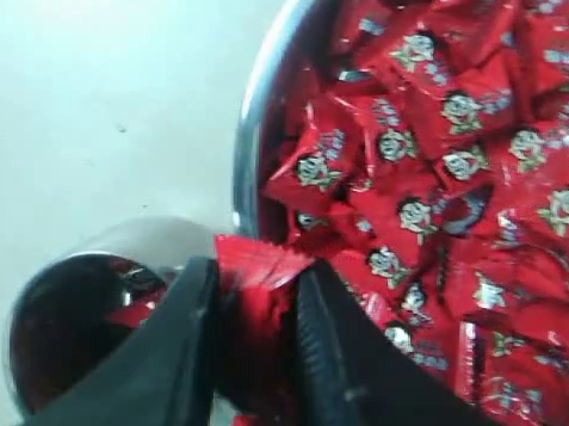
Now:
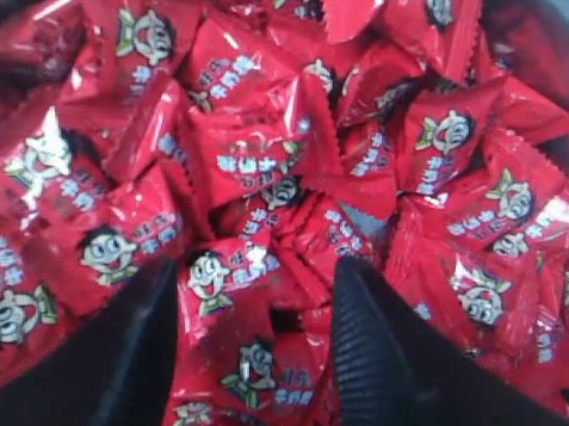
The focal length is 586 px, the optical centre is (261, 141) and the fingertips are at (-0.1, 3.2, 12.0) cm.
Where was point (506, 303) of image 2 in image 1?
out of view
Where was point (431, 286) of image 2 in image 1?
out of view
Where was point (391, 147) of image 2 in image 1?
out of view
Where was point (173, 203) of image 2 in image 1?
[509, 81]
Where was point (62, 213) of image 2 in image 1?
[426, 84]
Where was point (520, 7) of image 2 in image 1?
out of view
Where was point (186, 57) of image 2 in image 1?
out of view
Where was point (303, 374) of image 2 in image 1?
out of view
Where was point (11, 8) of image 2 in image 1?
out of view
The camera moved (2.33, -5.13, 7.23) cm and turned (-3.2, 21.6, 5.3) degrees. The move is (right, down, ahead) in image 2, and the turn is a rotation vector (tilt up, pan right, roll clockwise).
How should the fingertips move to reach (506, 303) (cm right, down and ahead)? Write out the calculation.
In image 1: out of view, so can't triangulate
Estimated depth ≈ 16.3 cm
Right of the camera = (x - centre x) · depth / focal length = (506 - 261) · 16.3 / 586 = 6.8 cm
Down from the camera = (y - centre y) · depth / focal length = (303 - 141) · 16.3 / 586 = 4.5 cm
Offset = (right, down, depth) - fingertips = (6.8, 4.5, 16.3) - (-0.1, 3.2, 12.0) = (6.9, 1.3, 4.3) cm
Is that point where the fingertips would close? no
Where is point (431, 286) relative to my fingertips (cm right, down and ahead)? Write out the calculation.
In image 1: out of view, so can't triangulate
Estimated depth ≈ 16.3 cm
Right of the camera = (x - centre x) · depth / focal length = (431 - 261) · 16.3 / 586 = 4.7 cm
Down from the camera = (y - centre y) · depth / focal length = (286 - 141) · 16.3 / 586 = 4.0 cm
Offset = (right, down, depth) - fingertips = (4.7, 4.0, 16.3) - (-0.1, 3.2, 12.0) = (4.8, 0.8, 4.3) cm
Is that point where the fingertips would close? no
